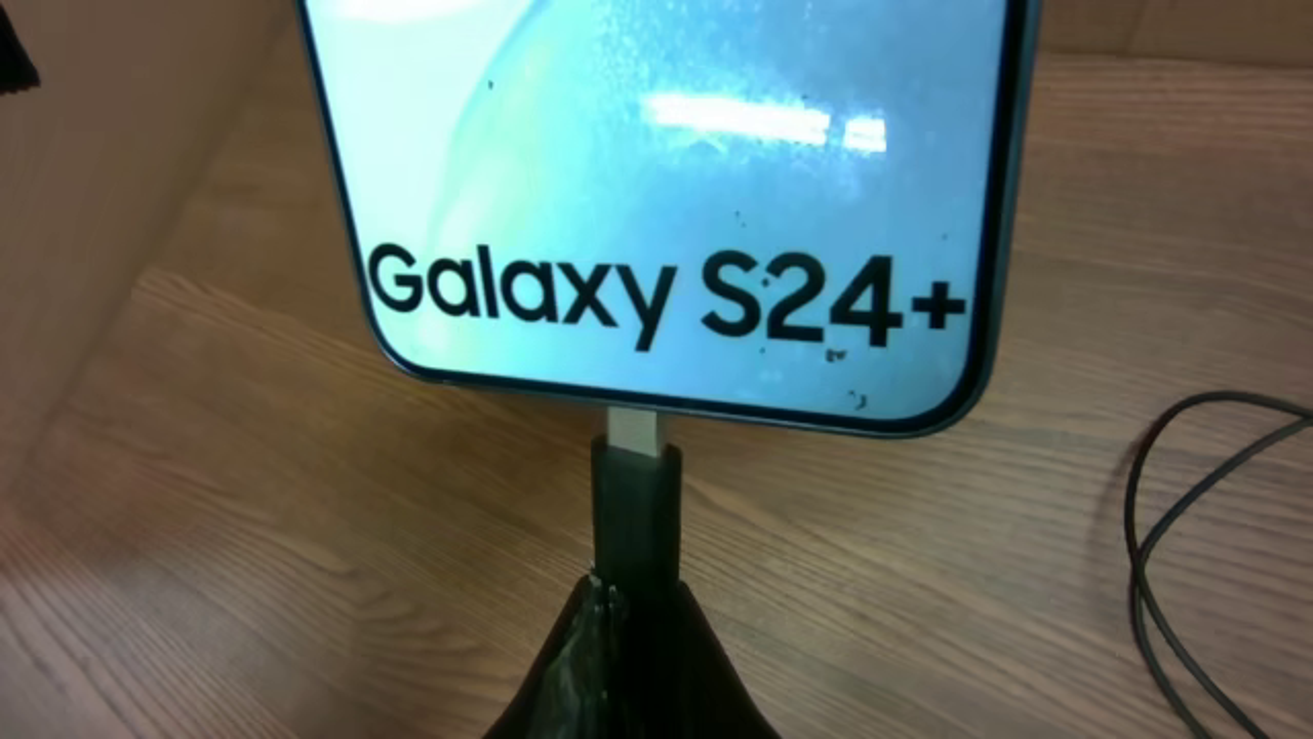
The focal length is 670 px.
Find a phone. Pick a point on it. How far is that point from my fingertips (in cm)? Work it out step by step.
Where the fingertips would meet: pixel (649, 611), depth ≈ 9.5 cm
Phone: pixel (678, 191), depth ≈ 6.5 cm
Forward = object depth − fingertip depth = 6.5 − 9.5 = -3.0 cm
Right of the fingertips ≈ 0.3 cm
Down from the fingertips ≈ -5.2 cm
Total distance = √(forward² + right² + down²) = √((-3.0)² + 0.3² + (-5.2)²) = 6.0 cm
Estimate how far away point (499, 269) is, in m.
0.076
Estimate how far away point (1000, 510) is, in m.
0.386
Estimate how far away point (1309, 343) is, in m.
0.362
